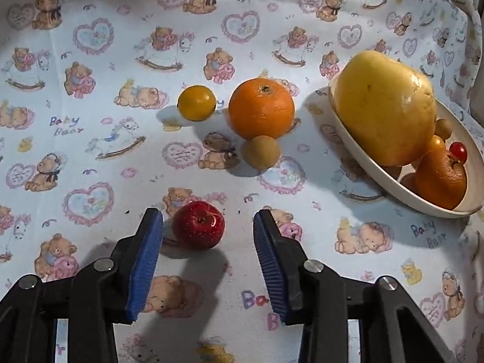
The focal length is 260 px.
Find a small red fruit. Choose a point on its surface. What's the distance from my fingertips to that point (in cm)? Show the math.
Where the fingertips would meet: pixel (205, 215), depth ≈ 13.1 cm
Small red fruit: pixel (198, 221), depth ≈ 13.0 cm
Forward = object depth − fingertip depth = 13.0 − 13.1 = -0.1 cm
Right of the fingertips ≈ -0.3 cm
Down from the fingertips ≈ 0.3 cm
Distance = √(forward² + right² + down²) = √((-0.1)² + (-0.3)² + 0.3²) = 0.4 cm
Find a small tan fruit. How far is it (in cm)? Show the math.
Position in the image: (260, 152)
Opposite edges: (245, 161), (278, 143)
Size in pixels = √((278 − 245)² + (161 − 143)²) = 38 px
Actual size ≈ 2.5 cm
Distance from the camera = focal length × actual size ÷ size in pixels = 260 × 2.5 ÷ 38 = 17.1 cm
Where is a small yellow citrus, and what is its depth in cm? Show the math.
Position in the image: (196, 104)
Opposite edges: (177, 102), (215, 102)
Size in pixels = 215 − 177 = 38 px
Actual size ≈ 3.0 cm
Distance from the camera = focal length × actual size ÷ size in pixels = 260 × 3.0 ÷ 38 = 20.5 cm
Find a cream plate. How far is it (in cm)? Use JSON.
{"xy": [386, 181], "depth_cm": 14.3}
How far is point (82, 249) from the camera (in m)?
0.133
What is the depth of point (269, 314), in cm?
11.1
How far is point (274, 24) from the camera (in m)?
0.224
